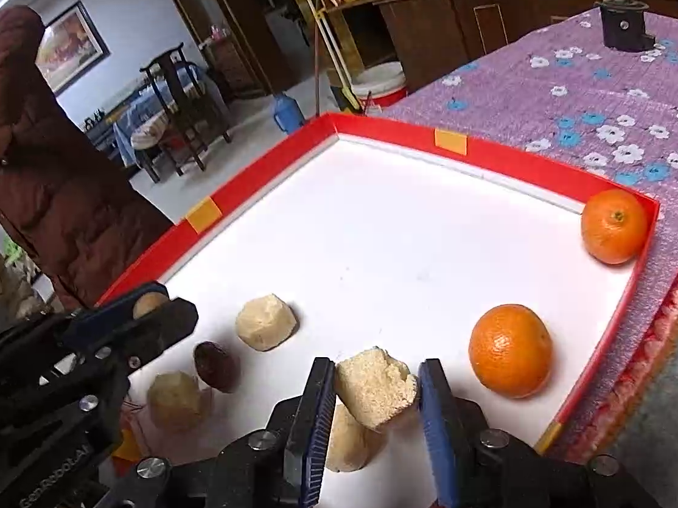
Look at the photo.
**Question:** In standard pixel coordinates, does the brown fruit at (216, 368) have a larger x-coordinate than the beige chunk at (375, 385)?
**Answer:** No.

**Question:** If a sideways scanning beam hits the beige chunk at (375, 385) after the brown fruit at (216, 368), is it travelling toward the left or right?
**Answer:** Right.

